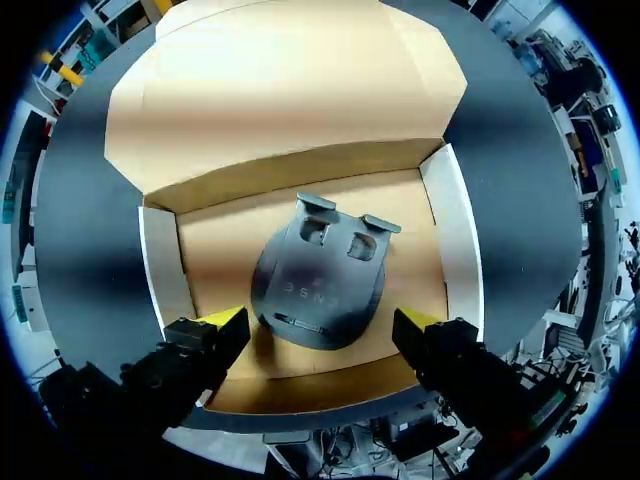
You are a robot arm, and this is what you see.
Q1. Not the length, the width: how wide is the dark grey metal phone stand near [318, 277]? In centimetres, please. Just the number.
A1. 7.6

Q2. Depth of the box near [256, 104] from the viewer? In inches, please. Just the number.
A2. 3.5

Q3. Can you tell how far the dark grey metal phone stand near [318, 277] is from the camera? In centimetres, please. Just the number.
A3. 11.2

